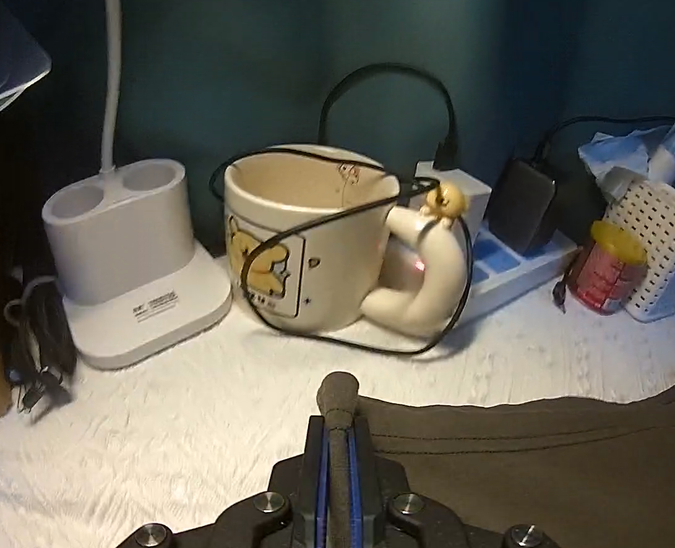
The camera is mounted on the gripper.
Depth estimate for point (566, 319), please. (Unit: centimeters) Roughly 25.7 centimetres.
Depth of the cream mug at (310, 239) from the viewer (centimeters)? Looks like 17.9 centimetres.
the depth at the white textured table cover at (143, 449) (centimeters)? Somewhere near 14.3 centimetres.
If I'm looking through this camera, how far away is point (307, 313) (centimeters)? Its depth is about 20.7 centimetres.
Tell me the distance between the camera and point (438, 111). (Unit: centimeters) The depth is 21.3 centimetres.
What's the distance from my viewpoint to point (177, 142) (centimeters)? Roughly 21.0 centimetres.
What's the extra depth of point (579, 112) beyond point (123, 49) (centimeters)? About 8.1 centimetres further away.
What distance is point (151, 356) from the camera at (centimeters)? About 18.6 centimetres from the camera.
